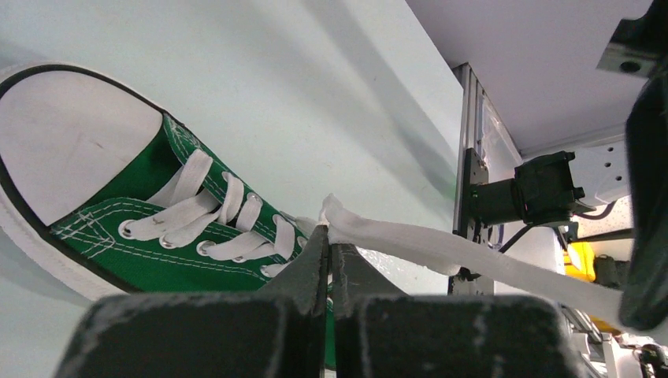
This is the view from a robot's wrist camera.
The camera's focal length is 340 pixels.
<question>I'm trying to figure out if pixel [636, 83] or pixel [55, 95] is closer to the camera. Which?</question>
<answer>Pixel [55, 95].</answer>
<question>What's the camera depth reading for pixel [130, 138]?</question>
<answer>0.153 meters.</answer>
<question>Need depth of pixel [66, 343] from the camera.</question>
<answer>0.154 meters.</answer>
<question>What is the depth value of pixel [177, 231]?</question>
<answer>0.149 meters.</answer>
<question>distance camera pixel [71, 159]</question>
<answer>0.136 meters.</answer>
